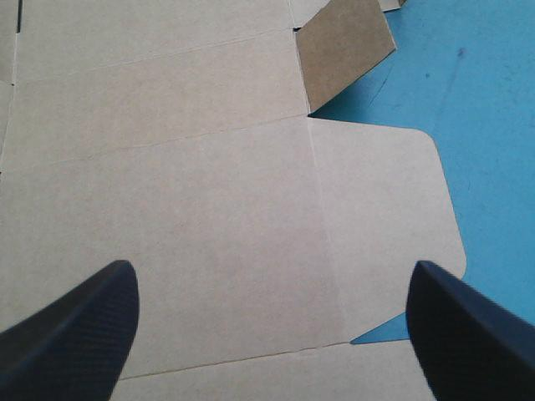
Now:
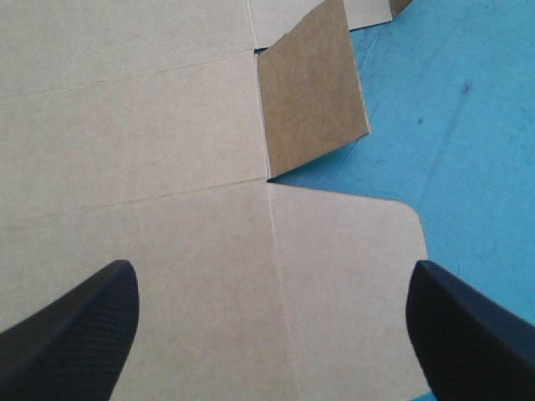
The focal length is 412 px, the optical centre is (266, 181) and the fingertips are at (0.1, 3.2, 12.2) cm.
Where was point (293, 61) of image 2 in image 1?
[328, 24]
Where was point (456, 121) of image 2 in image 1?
[456, 75]
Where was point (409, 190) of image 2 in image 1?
[422, 124]
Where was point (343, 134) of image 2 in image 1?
[375, 56]
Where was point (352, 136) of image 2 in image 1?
[382, 55]
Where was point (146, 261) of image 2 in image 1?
[204, 183]
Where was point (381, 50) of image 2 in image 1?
[393, 28]
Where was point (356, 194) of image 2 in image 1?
[381, 124]
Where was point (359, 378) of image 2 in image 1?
[392, 275]
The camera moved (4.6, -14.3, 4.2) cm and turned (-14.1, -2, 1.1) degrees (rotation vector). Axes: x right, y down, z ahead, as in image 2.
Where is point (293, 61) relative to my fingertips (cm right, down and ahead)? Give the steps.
Same point in image 1: (328, 24)
Lens distortion: small
With the camera's turn undone = (328, 24) rotated by (14.1, 2, -1.1) degrees = (348, -110)
Disparity in y = -110 - 61 = -171 px
Pixels from centre = -110 - 181 = -291 px
Depth = (focal length * move down - pixels from centre * move ahead) / disparity = (412 * (-14.3) - (-291) * 4.2) / (-171) = (-5891.6 - (-1222.2)) / (-171) = -4669.4 / (-171) = 27.3 cm
Right of the camera = (x - centre x) * depth / focal length = (293 - 266) * 27.3 / 412 = 1.8 cm
Down from the camera = (y - centre y) * depth / focal length = (61 - 181) * 27.3 / 412 = -8.0 cm
Offset = (right, down, depth) - fingertips = (1.8, -8.0, 27.3) - (0.1, 3.2, 12.2) = (1.7, -11.2, 15.1) cm
If I closed now, would that point be between the fingertips? no
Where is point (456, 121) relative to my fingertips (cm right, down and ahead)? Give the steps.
Same point in image 1: (456, 75)
Lens distortion: small
With the camera's turn undone = (456, 75) rotated by (14.1, 2, -1.1) degrees = (492, -51)
Disparity in y = -51 - 121 = -172 px
Pixels from centre = -51 - 181 = -232 px
Depth = (focal length * move down - pixels from centre * move ahead) / disparity = (412 * (-14.3) - (-232) * 4.2) / (-172) = (-5891.6 - (-974.4)) / (-172) = -4917.2 / (-172) = 28.6 cm
Right of the camera: about 13.0 cm
Down from the camera: about -4.1 cm
Offset = (right, down, depth) - fingertips = (13.0, -4.1, 28.6) - (0.1, 3.2, 12.2) = (12.9, -7.3, 16.4) cm
If I closed now, would that point be between the fingertips? no
